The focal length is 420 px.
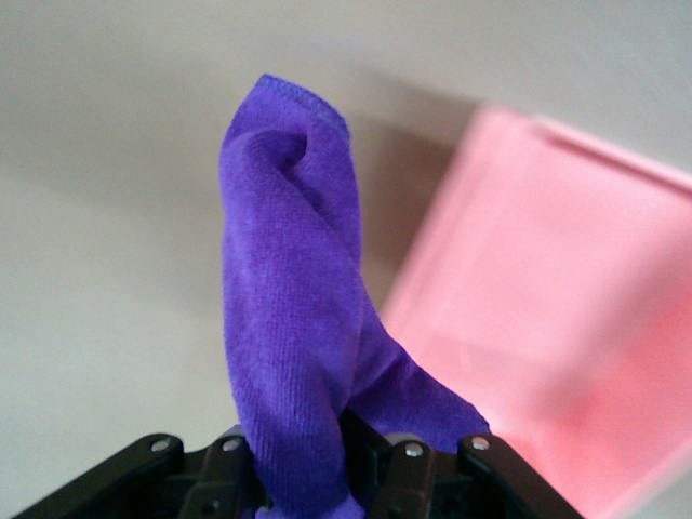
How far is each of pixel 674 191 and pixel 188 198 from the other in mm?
360

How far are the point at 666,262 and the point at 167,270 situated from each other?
1.349ft

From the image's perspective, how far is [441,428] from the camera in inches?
5.67

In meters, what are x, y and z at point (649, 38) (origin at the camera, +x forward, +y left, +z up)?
(0.254, -0.184, 0.137)

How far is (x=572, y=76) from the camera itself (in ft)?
0.875

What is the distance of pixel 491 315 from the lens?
1.195ft

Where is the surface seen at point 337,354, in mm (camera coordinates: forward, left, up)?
(121, 3, -27)

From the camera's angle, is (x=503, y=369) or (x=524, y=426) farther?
(x=524, y=426)

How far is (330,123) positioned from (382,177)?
16.3cm

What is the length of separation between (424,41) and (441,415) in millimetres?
224

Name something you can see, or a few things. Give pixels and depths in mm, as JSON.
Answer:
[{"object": "pink bin", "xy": [561, 315], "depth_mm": 362}, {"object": "cloth", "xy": [292, 315], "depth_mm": 117}]

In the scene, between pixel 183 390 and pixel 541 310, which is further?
pixel 183 390

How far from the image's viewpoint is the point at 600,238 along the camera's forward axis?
0.323 m

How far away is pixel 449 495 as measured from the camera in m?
0.097

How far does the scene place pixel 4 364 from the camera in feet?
1.414

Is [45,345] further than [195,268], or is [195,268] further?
[45,345]

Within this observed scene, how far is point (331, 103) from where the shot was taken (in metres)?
0.282

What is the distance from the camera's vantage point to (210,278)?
361mm
